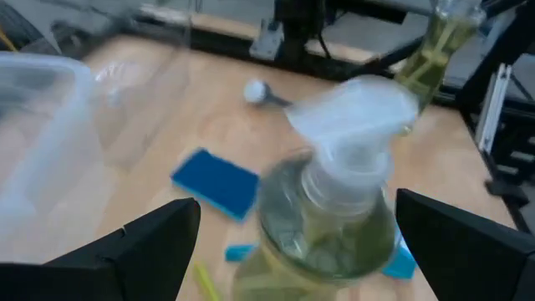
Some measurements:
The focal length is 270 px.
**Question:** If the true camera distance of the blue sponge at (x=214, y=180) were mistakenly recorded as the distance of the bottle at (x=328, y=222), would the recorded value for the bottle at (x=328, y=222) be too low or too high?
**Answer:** Too high

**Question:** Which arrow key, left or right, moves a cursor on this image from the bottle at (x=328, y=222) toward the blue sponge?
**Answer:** Left

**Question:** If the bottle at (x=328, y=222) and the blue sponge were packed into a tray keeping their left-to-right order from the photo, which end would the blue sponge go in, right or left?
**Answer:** Left

